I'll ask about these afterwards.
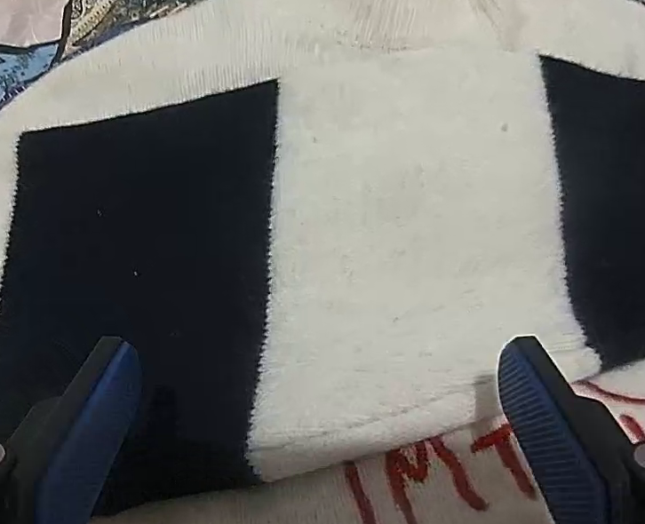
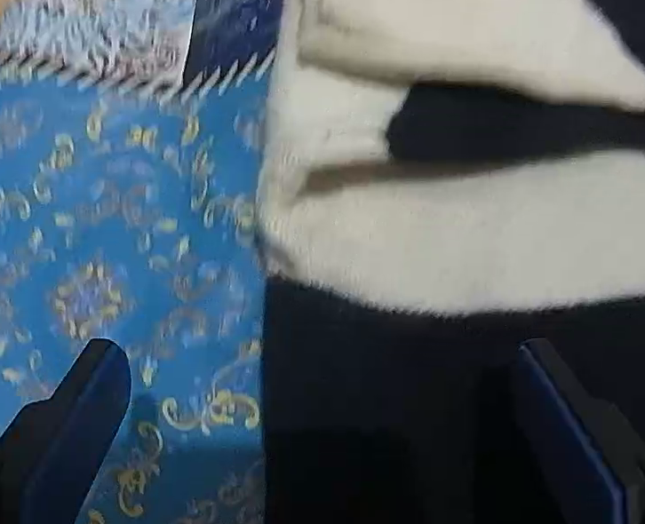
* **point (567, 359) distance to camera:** 12.4 cm
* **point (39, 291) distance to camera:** 19.1 cm
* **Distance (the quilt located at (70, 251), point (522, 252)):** 16.3 cm
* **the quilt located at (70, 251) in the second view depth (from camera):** 19.8 cm
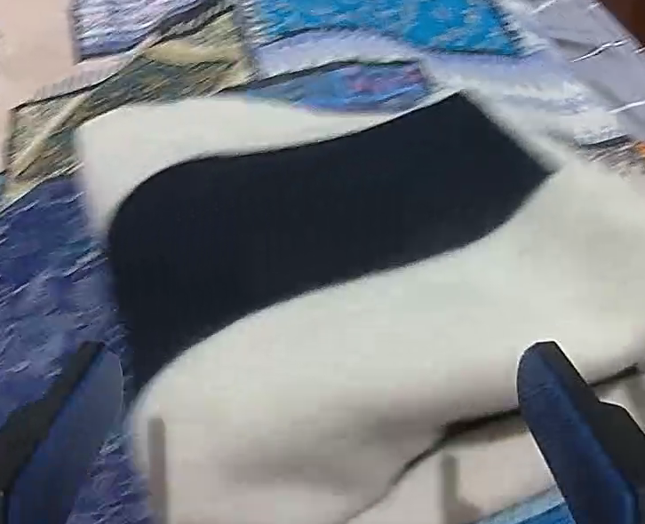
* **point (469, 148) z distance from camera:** 22.9 cm
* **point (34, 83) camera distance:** 45.6 cm
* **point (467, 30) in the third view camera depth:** 48.0 cm
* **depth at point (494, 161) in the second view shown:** 16.4 cm
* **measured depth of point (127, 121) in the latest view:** 27.7 cm
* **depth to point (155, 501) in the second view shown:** 14.9 cm
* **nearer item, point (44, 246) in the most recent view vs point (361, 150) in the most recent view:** point (361, 150) in the most recent view
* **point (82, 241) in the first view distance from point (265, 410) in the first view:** 8.5 cm
